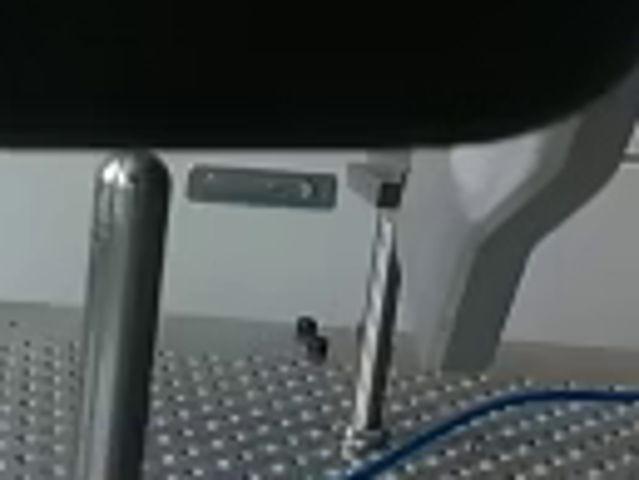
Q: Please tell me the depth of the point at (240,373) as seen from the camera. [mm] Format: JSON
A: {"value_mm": 648}
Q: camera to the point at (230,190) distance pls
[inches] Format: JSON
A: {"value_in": 46.0}
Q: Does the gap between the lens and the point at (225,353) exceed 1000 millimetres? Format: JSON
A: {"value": false}
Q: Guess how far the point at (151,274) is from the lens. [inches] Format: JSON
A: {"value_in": 9.1}
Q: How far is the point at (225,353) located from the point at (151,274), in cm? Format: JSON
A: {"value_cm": 45.1}
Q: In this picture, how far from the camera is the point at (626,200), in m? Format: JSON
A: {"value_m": 1.229}
